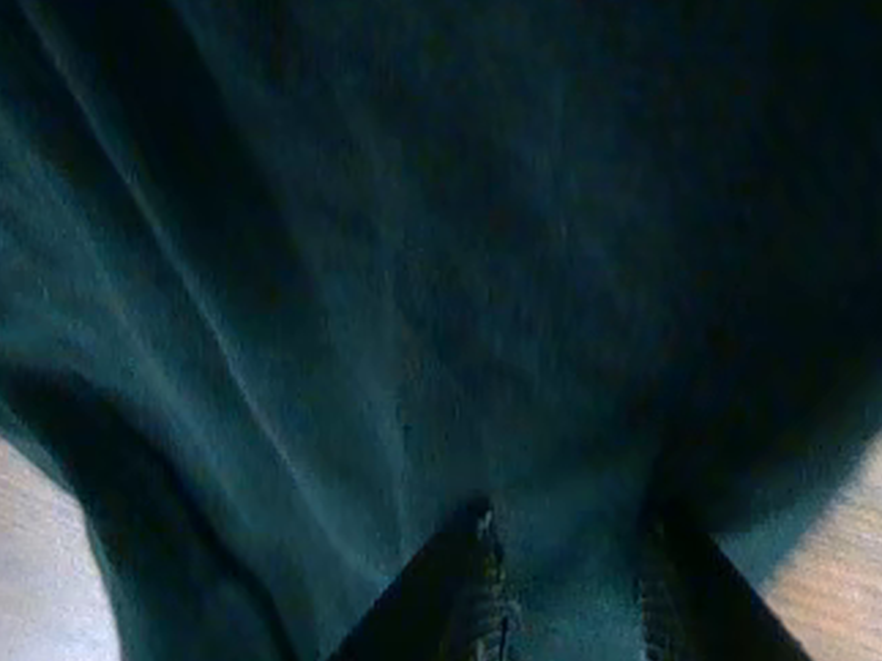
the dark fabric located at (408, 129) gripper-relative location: 0.7 in left, 1.6 in up and 0.9 in forward
